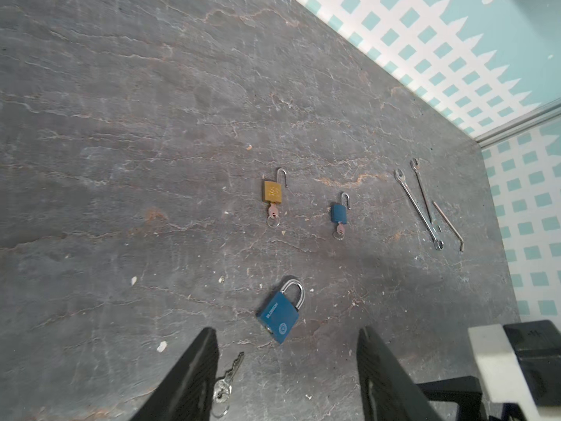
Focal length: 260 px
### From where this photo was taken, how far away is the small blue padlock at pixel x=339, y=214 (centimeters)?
about 38.1 cm

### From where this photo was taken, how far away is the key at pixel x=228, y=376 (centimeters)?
about 26.0 cm

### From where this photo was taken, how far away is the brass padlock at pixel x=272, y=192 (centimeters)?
about 32.9 cm

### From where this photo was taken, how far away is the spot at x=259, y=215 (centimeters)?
about 32.2 cm

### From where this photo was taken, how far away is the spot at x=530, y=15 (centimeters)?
about 49.1 cm

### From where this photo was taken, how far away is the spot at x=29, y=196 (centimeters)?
about 21.8 cm

